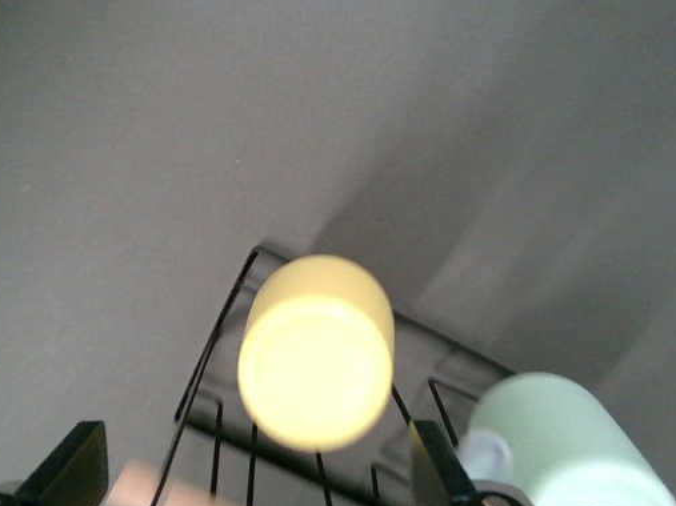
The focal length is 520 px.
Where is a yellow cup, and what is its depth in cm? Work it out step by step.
Location: (315, 368)
Edges: (240, 350), (392, 356)
Span in pixels = √((392 - 240)² + (356 - 350)²) = 152 px
Actual span ≈ 5.6 cm
Distance from the camera = focal length · actual span / span in pixels = 520 · 5.6 / 152 = 19.2 cm
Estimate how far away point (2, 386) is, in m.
0.35
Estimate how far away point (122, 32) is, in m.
0.31
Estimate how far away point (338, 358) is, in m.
0.19
